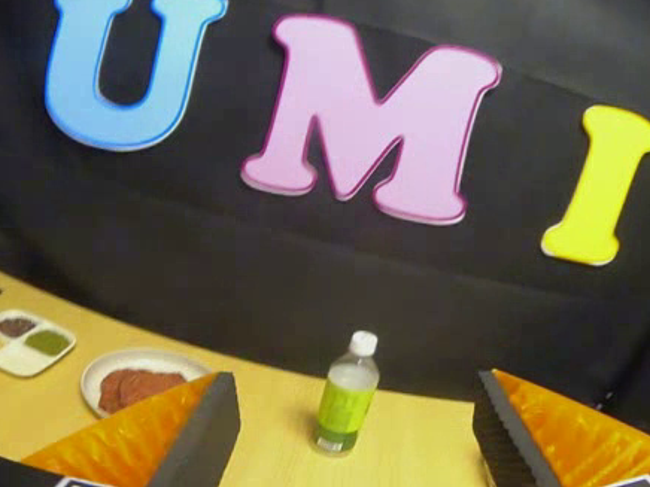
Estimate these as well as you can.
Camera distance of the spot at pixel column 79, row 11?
Around 678 mm.
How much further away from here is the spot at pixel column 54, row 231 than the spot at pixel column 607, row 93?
Depth difference is 167 mm.
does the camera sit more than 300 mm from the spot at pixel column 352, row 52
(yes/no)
yes
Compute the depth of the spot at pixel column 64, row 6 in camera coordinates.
That's 678 mm.
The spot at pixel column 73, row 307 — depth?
Roughly 821 mm.
